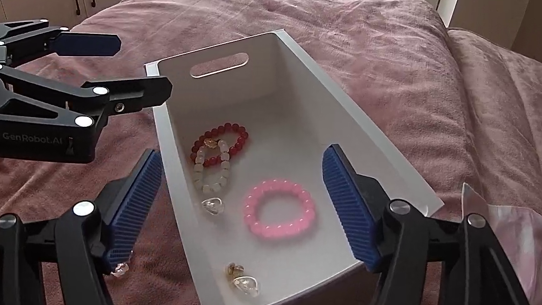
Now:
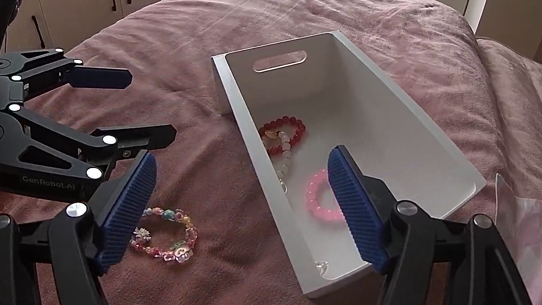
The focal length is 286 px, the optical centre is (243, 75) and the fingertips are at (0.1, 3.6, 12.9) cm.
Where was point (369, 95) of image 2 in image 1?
[311, 99]
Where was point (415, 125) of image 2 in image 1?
[358, 134]
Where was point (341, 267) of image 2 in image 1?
[279, 287]
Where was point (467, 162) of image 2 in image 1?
[416, 175]
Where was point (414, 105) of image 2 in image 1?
[357, 110]
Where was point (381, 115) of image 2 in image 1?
[324, 121]
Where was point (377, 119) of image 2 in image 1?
[321, 126]
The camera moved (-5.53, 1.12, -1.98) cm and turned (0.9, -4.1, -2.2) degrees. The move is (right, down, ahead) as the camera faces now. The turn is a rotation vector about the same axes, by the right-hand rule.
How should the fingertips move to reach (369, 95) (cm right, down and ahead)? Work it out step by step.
Match in image 1: (311, 99)
Lens distortion: too large to triangulate
Depth by eye ≈ 32.5 cm
Right of the camera ≈ 15.4 cm
Down from the camera ≈ 2.4 cm
Offset = (right, down, depth) − fingertips = (15.4, 2.4, 32.5) − (0.1, 3.6, 12.9) = (15.3, -1.2, 19.6) cm
Would closing now pinch that exact spot? no
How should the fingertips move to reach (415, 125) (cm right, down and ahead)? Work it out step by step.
Match in image 1: (358, 134)
Lens distortion: too large to triangulate
Depth by eye ≈ 24.9 cm
Right of the camera ≈ 17.4 cm
Down from the camera ≈ 5.0 cm
Offset = (right, down, depth) − fingertips = (17.4, 5.0, 24.9) − (0.1, 3.6, 12.9) = (17.3, 1.4, 12.0) cm
Would closing now pinch that exact spot? no
